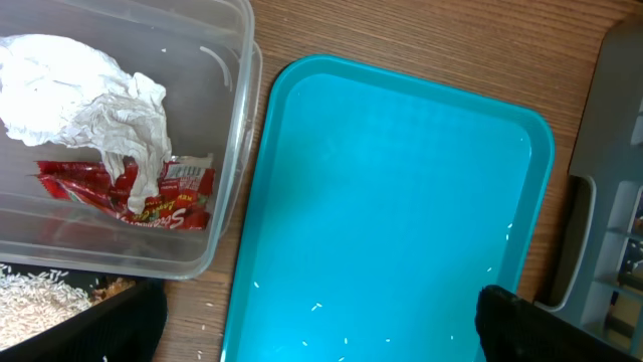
1. Distance of the red-and-white wrapper seen at 172,196 from the lens (cm)? A rough figure will do. Just the number.
26
2. quick q: the point at 251,345 under 20 cm from the cam?
No.
3. What's the camera's distance to the point at 495,272 (cm)? A rough figure will do. Just the number.
37
